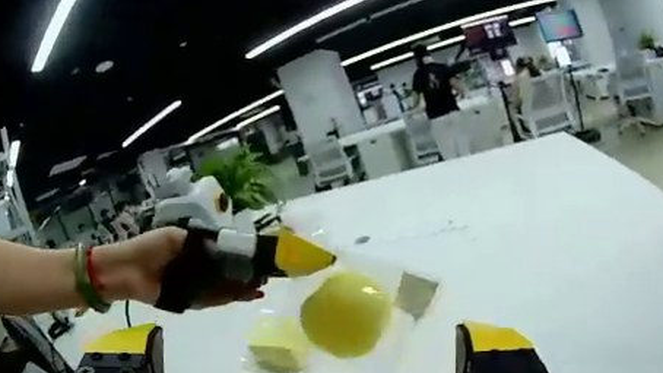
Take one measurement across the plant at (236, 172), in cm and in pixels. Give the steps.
Physical span ≈ 22.4 cm
Endpoints: (218, 155), (268, 203)
Span in the image = √((268 − 218)² + (203 − 155)²) = 69 px
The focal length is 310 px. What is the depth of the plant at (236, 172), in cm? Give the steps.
Depth = focal length × physical span / span in the image = 310 × 22.4 / 69 = 100.6 cm
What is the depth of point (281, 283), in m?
0.667
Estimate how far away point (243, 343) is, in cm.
48.2
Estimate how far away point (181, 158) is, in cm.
513.7
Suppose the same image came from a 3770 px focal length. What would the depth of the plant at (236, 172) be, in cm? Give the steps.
Depth = focal length × physical span / span in the image = 3770 × 22.4 / 69 = 1223.9 cm
